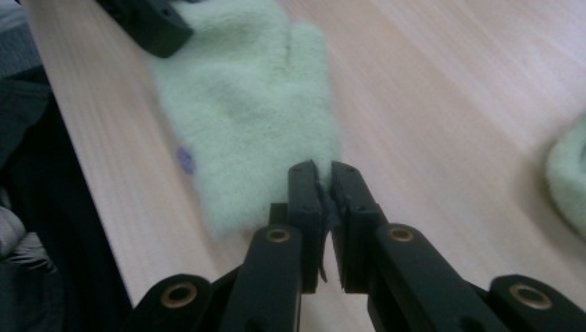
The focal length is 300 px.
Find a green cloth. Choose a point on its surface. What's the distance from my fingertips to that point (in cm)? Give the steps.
Where the fingertips would meet: pixel (315, 189), depth: about 11.2 cm
Green cloth: pixel (242, 86), depth: about 11.9 cm
Ahead = object depth - fingertip depth = 11.9 - 11.2 = 0.7 cm
Right of the fingertips: about -2.9 cm
Down from the fingertips: about -4.0 cm
Distance = sqrt(ahead^2 + right^2 + down^2) = sqrt(0.7^2 + (-2.9)^2 + (-4.0)^2) = 5.0 cm
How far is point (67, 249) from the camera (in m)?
0.208
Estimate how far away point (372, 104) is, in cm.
16.1
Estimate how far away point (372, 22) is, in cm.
18.3
